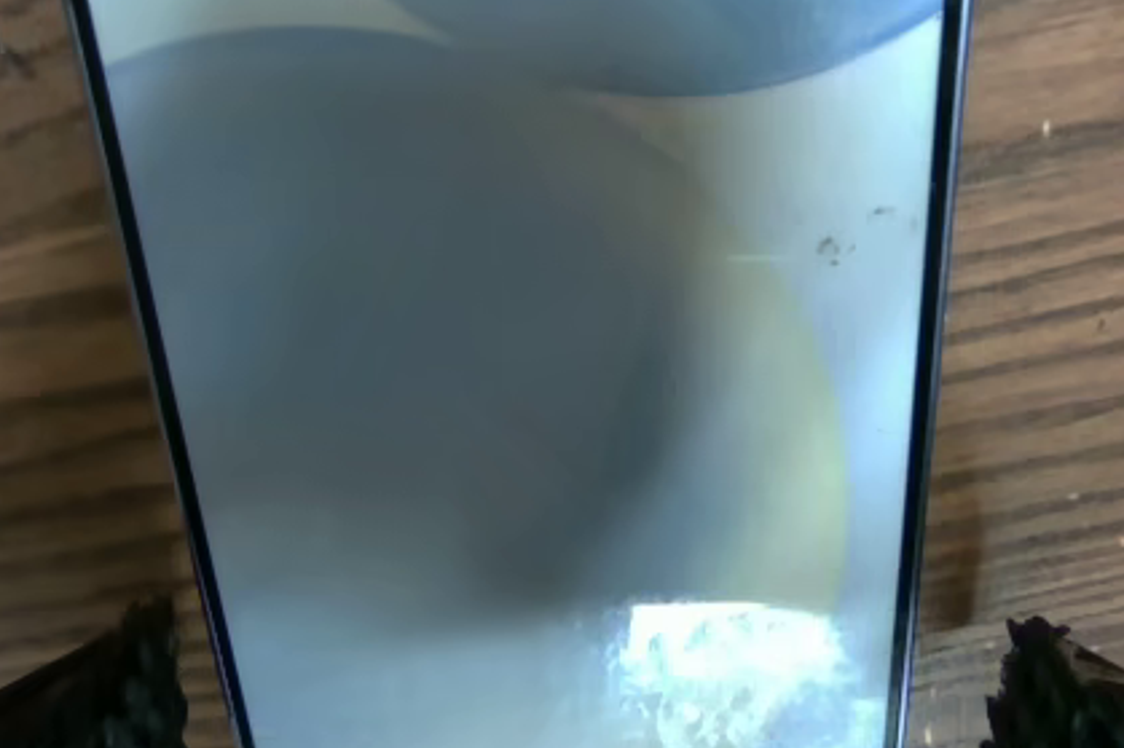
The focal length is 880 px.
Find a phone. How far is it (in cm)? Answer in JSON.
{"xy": [529, 124], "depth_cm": 7.7}
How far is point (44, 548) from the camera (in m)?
0.097
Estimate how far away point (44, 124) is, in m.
0.082
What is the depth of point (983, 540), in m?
0.100
